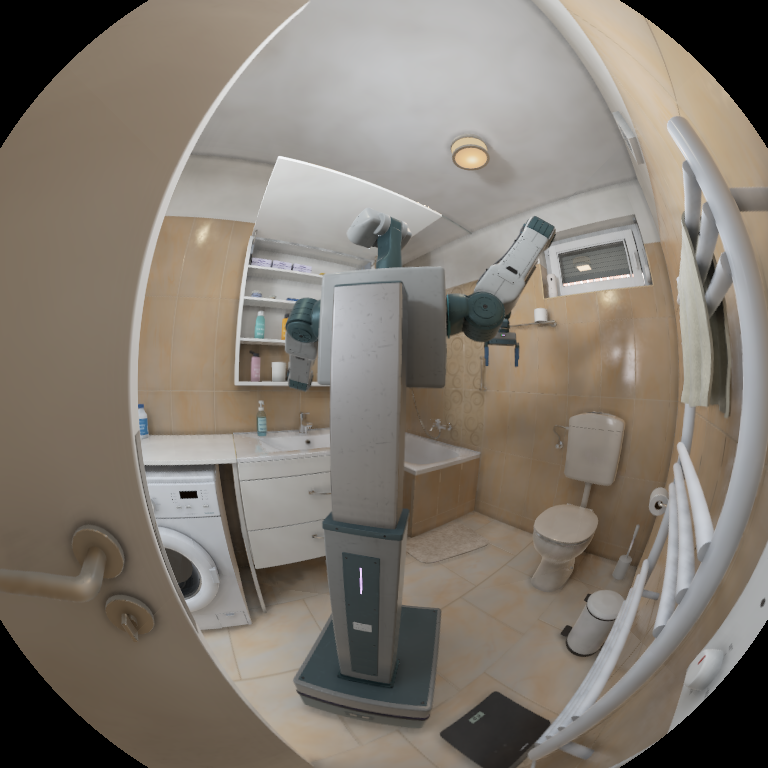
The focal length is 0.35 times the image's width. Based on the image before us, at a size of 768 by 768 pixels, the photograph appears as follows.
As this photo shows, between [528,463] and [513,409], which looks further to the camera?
[513,409]

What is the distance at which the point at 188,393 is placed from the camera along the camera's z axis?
3.830 feet

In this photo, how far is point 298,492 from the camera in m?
1.06

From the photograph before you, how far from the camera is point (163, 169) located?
0.418 feet

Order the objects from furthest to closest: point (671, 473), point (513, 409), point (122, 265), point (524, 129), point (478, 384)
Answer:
1. point (478, 384)
2. point (513, 409)
3. point (524, 129)
4. point (671, 473)
5. point (122, 265)

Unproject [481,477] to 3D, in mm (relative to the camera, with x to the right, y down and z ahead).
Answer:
(865, 830, 2207)

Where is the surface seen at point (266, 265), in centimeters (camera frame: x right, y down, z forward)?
(-63.6, -64.2, 128.0)

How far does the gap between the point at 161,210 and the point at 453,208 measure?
2318mm

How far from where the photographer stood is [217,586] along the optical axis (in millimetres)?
742

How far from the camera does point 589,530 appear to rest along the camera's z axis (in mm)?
990

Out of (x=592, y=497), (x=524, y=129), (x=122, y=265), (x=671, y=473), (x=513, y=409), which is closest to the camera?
(x=122, y=265)

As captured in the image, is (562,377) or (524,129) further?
(562,377)

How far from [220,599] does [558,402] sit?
7.527 feet

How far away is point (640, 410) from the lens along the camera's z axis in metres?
1.13

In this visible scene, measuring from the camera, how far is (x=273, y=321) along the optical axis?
4.632 feet

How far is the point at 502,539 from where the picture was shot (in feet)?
5.61

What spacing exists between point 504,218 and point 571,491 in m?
2.27

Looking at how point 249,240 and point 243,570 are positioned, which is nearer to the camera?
point 249,240

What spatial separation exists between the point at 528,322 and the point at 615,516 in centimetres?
156.7

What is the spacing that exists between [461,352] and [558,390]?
1004 millimetres

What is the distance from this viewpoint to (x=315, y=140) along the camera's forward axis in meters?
1.14

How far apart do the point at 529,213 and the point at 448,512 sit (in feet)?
8.51

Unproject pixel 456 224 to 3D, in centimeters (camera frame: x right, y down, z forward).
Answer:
(66.0, -145.2, 211.8)
